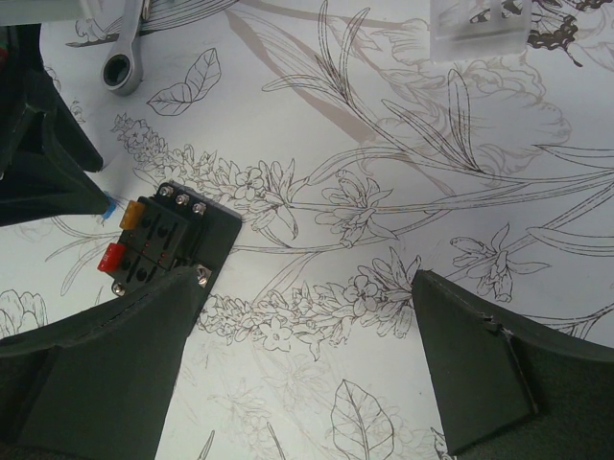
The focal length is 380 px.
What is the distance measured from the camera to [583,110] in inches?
7.49

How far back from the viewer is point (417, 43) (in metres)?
0.224

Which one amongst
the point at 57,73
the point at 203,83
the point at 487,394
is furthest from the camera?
the point at 57,73

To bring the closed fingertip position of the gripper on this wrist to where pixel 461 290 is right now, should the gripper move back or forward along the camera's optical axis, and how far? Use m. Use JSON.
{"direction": "back", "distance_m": 0.032}

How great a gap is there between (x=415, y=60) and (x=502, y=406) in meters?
0.198

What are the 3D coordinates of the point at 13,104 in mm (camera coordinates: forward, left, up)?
(167, 132, 57)

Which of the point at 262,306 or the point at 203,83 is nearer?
the point at 262,306

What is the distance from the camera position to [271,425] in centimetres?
21.6

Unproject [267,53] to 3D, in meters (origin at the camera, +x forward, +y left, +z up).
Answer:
(0.257, 0.029, 0.123)

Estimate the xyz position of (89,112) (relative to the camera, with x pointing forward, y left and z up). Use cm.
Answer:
(30.4, 18.0, 9.8)

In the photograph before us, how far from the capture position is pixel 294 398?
0.214 metres

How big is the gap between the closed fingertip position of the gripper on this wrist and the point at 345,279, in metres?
0.072

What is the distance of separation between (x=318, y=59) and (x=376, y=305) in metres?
0.160

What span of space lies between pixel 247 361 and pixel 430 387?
10.5cm

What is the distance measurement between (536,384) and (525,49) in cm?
19.8

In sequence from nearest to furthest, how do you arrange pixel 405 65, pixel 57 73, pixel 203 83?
pixel 405 65
pixel 203 83
pixel 57 73

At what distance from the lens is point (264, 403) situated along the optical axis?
21.9cm

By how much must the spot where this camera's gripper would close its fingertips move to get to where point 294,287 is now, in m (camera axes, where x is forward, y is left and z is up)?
(0.076, 0.004, -0.015)

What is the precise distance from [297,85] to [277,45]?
0.036 meters

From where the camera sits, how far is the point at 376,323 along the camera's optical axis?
20.6 cm

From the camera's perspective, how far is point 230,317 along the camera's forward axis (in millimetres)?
235

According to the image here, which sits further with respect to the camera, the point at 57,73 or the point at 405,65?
the point at 57,73

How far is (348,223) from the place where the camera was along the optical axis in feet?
0.722

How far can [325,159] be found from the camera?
231mm

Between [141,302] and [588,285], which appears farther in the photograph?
[588,285]

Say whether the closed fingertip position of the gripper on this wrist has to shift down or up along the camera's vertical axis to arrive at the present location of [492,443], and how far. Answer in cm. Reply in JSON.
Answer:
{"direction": "down", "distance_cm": 3.3}

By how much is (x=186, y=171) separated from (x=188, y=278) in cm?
14.5
